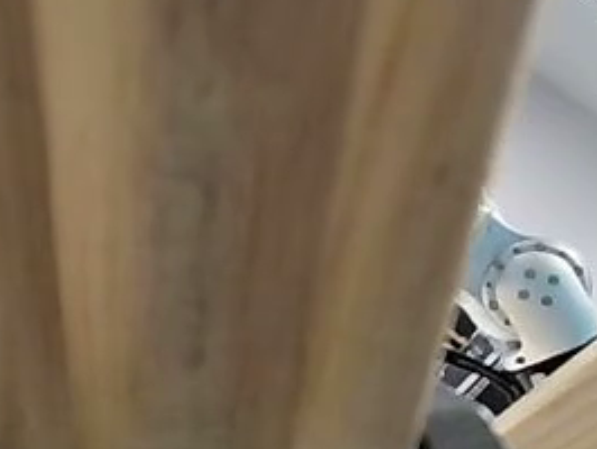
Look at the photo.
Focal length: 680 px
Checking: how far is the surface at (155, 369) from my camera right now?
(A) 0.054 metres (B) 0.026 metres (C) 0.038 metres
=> (A)
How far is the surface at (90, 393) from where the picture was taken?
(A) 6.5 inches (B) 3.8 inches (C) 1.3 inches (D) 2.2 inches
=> (D)
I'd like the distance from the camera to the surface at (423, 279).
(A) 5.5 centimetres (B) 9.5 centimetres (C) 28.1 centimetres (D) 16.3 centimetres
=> (A)
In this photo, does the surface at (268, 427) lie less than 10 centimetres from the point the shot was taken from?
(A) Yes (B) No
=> (A)
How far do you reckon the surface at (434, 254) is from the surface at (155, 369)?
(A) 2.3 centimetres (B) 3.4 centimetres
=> (A)
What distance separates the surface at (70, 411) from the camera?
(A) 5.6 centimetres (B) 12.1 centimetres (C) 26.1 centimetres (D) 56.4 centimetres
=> (A)
